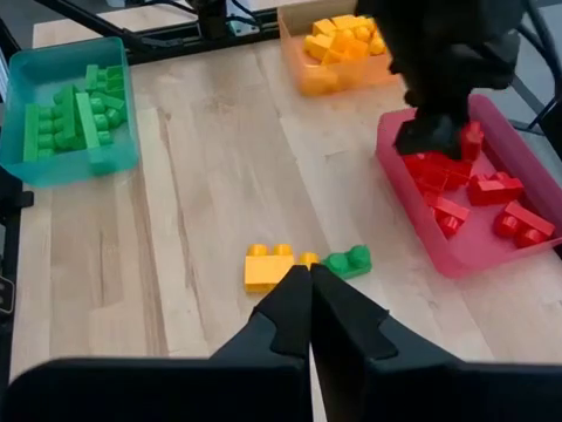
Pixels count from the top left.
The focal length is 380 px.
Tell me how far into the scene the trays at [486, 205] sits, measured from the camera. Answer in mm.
557 mm
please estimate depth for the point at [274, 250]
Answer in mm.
500 mm
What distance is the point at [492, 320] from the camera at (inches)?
18.7 in
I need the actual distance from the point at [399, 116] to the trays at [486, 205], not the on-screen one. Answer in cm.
18.2 cm
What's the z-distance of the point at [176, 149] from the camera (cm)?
61.4 cm
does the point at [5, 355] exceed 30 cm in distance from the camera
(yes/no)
Yes
